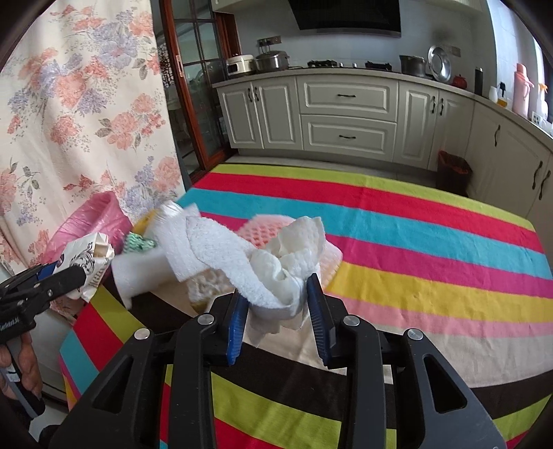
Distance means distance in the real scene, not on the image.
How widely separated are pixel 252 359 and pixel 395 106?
5.211 feet

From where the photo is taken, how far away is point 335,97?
1.286m

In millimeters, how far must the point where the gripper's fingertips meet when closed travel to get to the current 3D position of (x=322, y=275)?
80

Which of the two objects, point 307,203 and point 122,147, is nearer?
point 307,203

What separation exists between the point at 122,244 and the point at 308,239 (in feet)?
1.230

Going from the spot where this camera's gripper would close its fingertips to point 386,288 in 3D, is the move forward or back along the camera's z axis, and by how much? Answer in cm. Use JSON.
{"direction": "forward", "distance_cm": 8.5}

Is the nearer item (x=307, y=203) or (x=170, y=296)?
(x=170, y=296)

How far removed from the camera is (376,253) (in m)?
0.252

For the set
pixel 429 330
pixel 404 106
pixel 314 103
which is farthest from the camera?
pixel 314 103

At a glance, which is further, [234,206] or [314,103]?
[314,103]

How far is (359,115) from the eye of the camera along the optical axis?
129.9cm

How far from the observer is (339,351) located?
0.066m

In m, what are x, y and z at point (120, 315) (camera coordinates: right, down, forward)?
(-0.228, 0.127, 0.228)

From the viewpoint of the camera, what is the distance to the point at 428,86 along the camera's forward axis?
0.900 meters

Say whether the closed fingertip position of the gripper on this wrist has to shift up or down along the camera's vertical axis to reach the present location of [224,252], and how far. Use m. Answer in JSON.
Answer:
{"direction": "up", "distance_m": 0.024}

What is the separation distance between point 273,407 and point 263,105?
1846mm

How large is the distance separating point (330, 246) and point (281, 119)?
5.428 ft

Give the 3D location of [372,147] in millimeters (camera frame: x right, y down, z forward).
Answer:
(719, -607, 1418)

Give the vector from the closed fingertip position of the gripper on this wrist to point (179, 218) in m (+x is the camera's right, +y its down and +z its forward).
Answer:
(-0.104, -0.047, 0.077)

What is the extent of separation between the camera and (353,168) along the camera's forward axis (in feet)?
5.232

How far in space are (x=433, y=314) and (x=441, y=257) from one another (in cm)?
9.0

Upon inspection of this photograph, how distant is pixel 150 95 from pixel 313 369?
757mm

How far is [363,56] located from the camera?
1302mm

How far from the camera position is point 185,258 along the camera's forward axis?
208mm

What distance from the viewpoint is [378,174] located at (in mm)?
1485

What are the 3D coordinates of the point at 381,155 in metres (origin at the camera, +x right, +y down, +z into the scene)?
(0.791, -0.552, 1.424)

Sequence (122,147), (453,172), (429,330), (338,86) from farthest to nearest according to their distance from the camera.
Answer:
(338,86) → (453,172) → (122,147) → (429,330)
